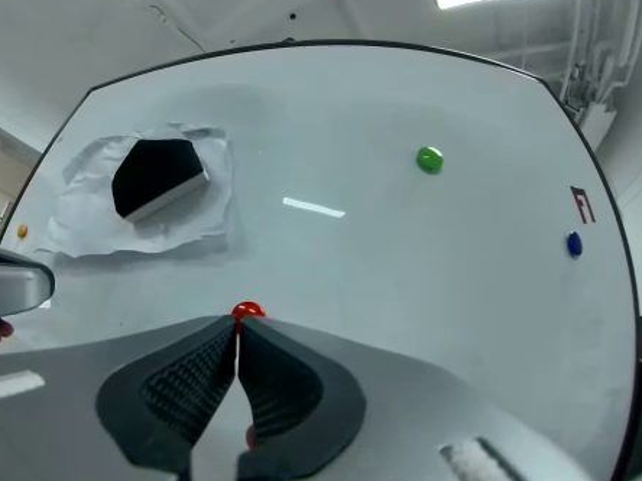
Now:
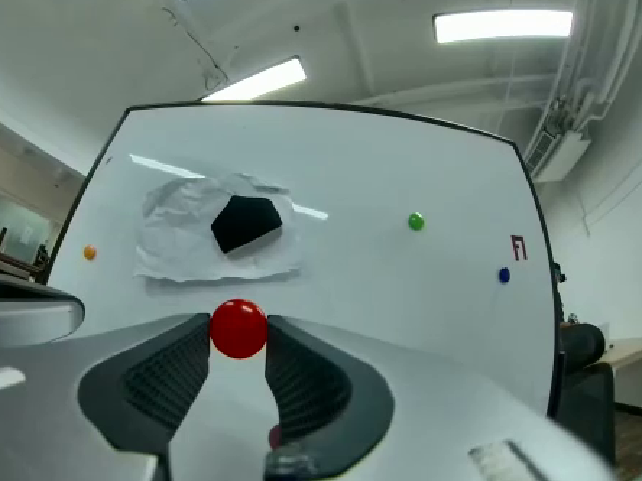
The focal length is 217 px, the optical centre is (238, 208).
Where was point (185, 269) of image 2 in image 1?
[85, 242]
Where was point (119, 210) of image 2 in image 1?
[53, 184]
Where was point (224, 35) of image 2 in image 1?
[220, 30]
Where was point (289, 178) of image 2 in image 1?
[232, 119]
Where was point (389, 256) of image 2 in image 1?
[388, 215]
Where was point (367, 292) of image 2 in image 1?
[348, 280]
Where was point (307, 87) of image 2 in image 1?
hidden
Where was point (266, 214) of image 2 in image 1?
[180, 159]
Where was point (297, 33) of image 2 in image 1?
[293, 21]
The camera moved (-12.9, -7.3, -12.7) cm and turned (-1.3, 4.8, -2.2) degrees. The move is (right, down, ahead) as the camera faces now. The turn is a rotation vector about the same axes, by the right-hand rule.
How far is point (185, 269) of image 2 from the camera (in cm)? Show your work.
In image 1: (85, 242)
Lens distortion: too large to triangulate
Estimated depth ≈ 35.7 cm
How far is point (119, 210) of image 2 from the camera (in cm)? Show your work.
In image 1: (53, 184)
Lens distortion: too large to triangulate
Estimated depth ≈ 45.3 cm
